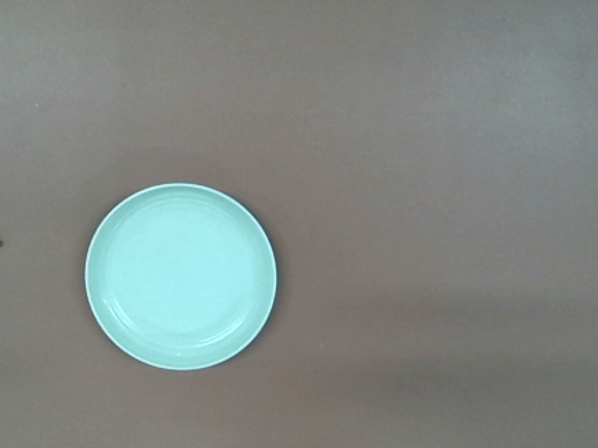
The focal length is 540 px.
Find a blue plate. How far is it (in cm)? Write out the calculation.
Pixel: (178, 263)
Edges: (86, 277), (275, 277)
Apparent size = 275 − 86 = 189 px
True size ≈ 19.7 cm
Depth = focal length × true size / apparent size = 540 × 19.7 / 189 = 56.3 cm
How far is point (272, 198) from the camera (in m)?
0.560
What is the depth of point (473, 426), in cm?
60.8
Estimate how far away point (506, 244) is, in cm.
56.6
